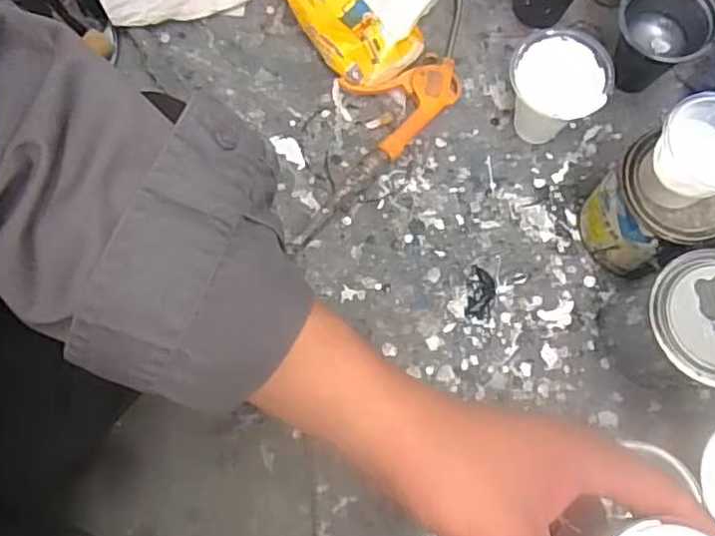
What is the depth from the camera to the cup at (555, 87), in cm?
67.7
